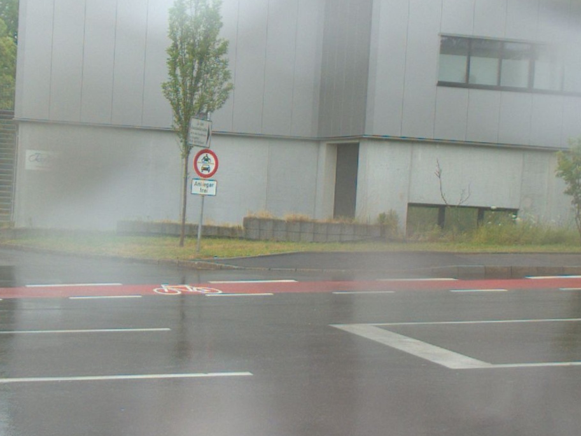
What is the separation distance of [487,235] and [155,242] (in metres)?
8.50

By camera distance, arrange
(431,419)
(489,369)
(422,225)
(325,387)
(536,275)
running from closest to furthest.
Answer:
(431,419), (325,387), (489,369), (536,275), (422,225)

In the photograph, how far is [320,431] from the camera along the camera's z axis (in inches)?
279

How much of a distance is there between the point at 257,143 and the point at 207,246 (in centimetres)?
1028

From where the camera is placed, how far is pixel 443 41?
109 feet

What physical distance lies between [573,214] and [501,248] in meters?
5.20

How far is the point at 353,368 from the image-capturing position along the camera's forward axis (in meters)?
9.56

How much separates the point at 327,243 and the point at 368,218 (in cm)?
494

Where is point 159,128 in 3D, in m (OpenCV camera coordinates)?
(-4.30, -2.80, 33.44)

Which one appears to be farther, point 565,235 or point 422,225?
point 422,225

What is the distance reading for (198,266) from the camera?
20.7m

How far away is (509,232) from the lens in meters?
26.4

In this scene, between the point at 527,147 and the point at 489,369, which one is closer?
the point at 489,369

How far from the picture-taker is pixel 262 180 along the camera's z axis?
113 ft

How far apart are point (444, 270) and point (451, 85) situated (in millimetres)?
11926

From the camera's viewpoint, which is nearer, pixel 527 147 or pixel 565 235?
pixel 565 235

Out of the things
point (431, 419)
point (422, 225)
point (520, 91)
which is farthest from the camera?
point (520, 91)

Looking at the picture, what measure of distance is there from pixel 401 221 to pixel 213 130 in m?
7.30

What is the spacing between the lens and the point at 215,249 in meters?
23.2

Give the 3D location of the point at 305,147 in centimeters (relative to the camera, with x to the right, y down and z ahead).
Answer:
(48, -227, 3482)

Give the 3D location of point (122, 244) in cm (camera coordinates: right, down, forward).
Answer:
(-414, 63, 2503)

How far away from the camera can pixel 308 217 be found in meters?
29.4

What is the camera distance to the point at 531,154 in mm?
31404
